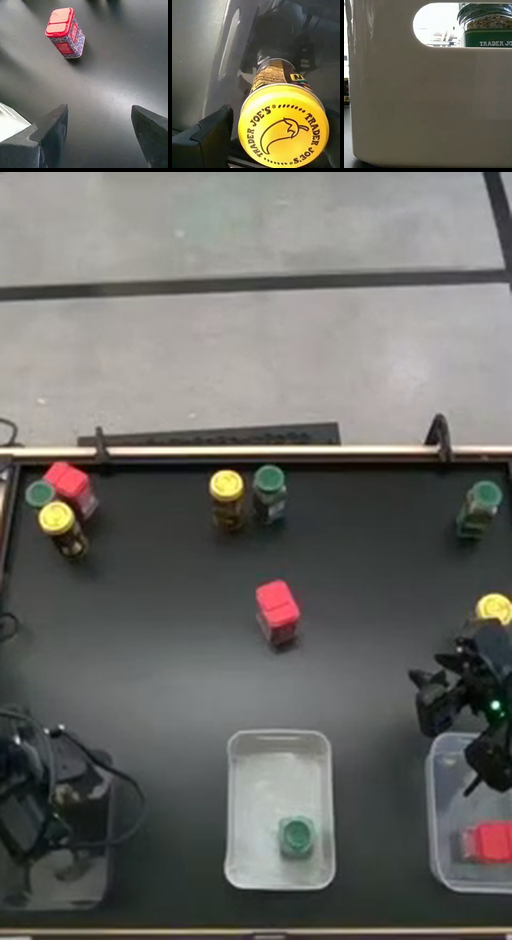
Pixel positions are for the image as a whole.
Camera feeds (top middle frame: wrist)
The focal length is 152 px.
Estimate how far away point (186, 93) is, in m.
0.205
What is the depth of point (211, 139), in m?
0.066
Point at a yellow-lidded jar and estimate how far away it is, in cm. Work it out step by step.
Pixel: (283, 128)
Opposite edges: (245, 100), (328, 136)
Size in pixels = √((328 - 245)² + (136 - 100)²) = 90 px
Actual size ≈ 4.8 cm
Distance from the camera = focal length · actual size / size in pixels = 152 · 4.8 / 90 = 8.1 cm
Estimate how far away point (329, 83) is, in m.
0.188
